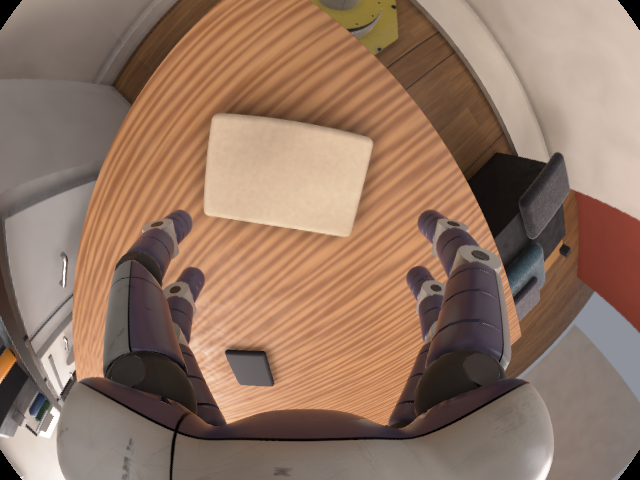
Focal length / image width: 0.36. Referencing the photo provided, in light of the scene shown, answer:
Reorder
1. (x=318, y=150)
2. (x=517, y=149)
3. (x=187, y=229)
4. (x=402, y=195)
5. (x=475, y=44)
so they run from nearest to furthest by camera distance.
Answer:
(x=187, y=229) → (x=318, y=150) → (x=402, y=195) → (x=475, y=44) → (x=517, y=149)

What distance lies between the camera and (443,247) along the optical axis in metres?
0.14

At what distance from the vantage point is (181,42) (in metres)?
0.17

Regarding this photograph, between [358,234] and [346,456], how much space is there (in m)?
0.28

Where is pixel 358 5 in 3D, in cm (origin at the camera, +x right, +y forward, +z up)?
(14.7, 54.4, 89.5)

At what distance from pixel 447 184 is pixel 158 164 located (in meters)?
0.39

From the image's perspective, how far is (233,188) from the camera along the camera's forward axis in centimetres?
23.6

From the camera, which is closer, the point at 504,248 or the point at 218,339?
the point at 218,339

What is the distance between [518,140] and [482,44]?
0.57 m

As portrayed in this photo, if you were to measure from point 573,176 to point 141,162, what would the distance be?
1.96 metres

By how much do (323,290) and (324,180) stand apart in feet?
0.53

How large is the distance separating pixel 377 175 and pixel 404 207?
0.188 ft

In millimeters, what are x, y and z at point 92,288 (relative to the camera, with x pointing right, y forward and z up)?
(-476, 306, -101)

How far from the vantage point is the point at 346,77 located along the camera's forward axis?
0.21 metres

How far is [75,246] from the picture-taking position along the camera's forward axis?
490 mm

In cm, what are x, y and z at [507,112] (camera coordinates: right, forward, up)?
(101.6, 81.8, 69.1)

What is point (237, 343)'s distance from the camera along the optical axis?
1.206ft

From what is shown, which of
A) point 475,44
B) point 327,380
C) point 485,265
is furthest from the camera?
point 475,44

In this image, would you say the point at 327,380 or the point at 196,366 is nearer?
the point at 196,366

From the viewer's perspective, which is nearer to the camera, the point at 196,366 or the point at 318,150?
the point at 196,366

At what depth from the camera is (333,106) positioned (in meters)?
0.23

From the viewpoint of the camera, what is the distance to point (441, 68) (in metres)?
0.78

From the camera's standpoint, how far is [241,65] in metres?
0.20
